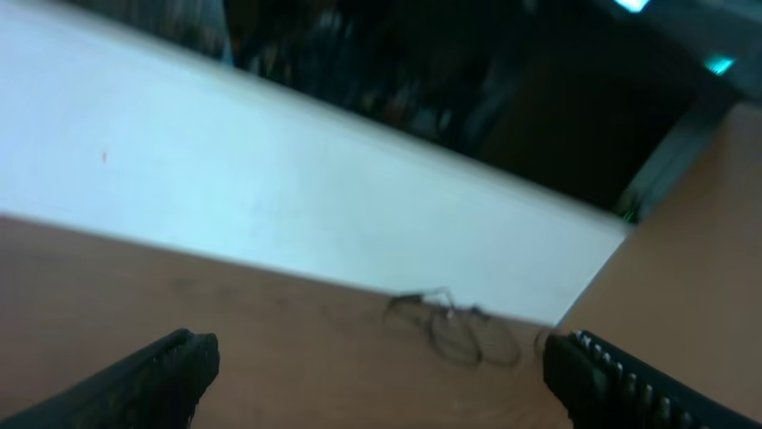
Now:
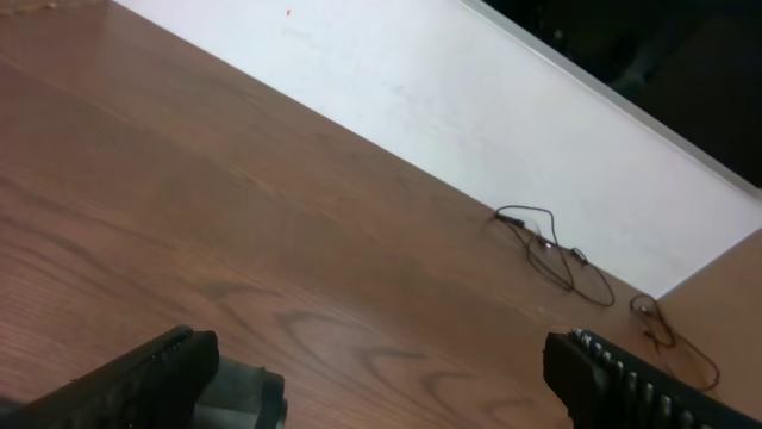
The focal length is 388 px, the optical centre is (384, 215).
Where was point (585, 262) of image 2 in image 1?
[487, 317]
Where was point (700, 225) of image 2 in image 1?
[573, 257]
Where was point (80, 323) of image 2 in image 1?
out of view
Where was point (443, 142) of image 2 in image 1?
[321, 243]
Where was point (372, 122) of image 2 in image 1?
[237, 241]
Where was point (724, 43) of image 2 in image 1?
[551, 103]
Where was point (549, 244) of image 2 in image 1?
[450, 312]
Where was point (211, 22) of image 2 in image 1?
out of view
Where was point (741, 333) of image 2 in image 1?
[626, 348]
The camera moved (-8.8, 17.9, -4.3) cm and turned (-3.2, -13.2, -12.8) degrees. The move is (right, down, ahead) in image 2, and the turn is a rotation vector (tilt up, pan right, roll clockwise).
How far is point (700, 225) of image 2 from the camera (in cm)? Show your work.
In image 1: (573, 257)
Lens distortion: small
With the camera's turn undone = (573, 257) rotated by (3.2, 13.2, 12.8) degrees = (682, 298)
Disparity in y = 298 − 225 = 73 px
Pixels from centre = 298 − 215 = 83 px
Depth = (focal length × move down − pixels from centre × move ahead) ÷ disparity = (388 × 17.9 − 83 × (-4.3)) ÷ 73 = (6945.2 − (-356.9)) ÷ 73 = 7302.1 ÷ 73 = 100.0 cm
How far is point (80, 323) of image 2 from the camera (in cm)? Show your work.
In image 1: out of view, so can't triangulate
Depth by eye ≈ 36.7 cm
